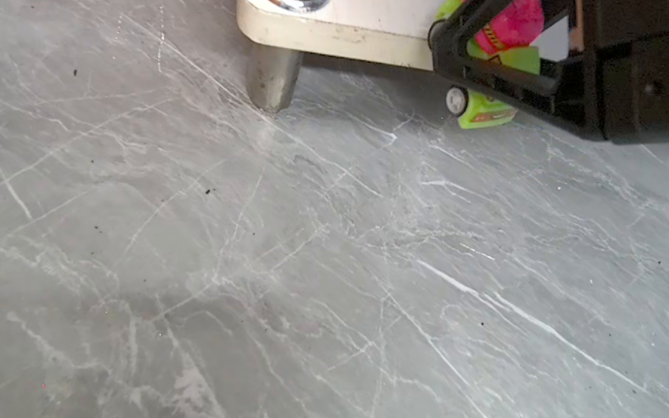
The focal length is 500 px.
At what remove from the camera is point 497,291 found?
23.8 cm

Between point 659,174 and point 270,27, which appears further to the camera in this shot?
point 659,174

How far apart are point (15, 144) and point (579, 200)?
280 millimetres

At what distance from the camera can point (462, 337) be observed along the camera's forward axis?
0.22m

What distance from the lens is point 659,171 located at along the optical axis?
0.31 metres

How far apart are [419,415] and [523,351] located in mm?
61

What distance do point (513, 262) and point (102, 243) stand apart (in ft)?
0.62

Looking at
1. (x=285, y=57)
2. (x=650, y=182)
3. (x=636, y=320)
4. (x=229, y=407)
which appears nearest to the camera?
(x=229, y=407)

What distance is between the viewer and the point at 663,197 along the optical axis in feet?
0.98

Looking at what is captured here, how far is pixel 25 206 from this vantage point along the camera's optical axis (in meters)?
0.20

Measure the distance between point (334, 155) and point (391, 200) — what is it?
35mm

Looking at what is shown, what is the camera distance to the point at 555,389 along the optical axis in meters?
0.22

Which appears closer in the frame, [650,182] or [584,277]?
[584,277]

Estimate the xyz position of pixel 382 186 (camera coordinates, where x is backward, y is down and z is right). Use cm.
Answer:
(-24.8, -1.0, 2.4)

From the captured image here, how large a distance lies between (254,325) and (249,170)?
2.70 inches

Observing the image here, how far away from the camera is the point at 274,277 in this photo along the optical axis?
0.21 m

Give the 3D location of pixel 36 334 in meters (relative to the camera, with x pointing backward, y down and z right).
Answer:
(-0.182, 0.042, -0.106)

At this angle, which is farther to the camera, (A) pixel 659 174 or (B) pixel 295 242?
(A) pixel 659 174

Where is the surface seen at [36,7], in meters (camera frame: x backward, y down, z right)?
(-0.243, -0.090, -0.141)

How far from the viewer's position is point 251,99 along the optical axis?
0.817ft

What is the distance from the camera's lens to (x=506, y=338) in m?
0.23

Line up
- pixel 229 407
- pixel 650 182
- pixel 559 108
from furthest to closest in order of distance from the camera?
pixel 650 182, pixel 229 407, pixel 559 108
